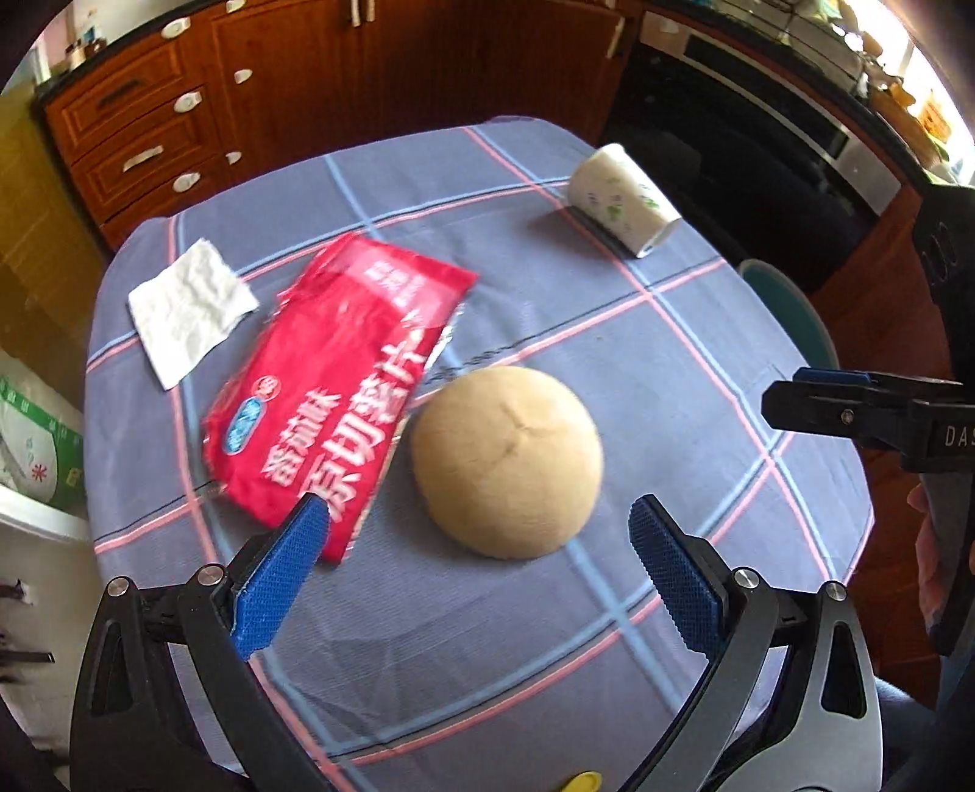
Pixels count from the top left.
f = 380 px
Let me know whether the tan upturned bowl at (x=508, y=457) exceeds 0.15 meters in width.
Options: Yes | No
No
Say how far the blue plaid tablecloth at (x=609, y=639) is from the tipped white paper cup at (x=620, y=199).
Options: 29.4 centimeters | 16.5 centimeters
29.4 centimeters
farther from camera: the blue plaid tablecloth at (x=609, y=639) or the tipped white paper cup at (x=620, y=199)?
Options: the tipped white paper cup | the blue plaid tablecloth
the tipped white paper cup
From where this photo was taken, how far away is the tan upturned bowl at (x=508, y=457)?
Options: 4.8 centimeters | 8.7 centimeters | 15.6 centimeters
15.6 centimeters
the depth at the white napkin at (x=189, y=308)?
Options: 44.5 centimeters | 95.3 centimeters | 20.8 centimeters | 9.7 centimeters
20.8 centimeters
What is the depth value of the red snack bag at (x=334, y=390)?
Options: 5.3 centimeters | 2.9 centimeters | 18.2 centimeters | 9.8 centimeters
18.2 centimeters
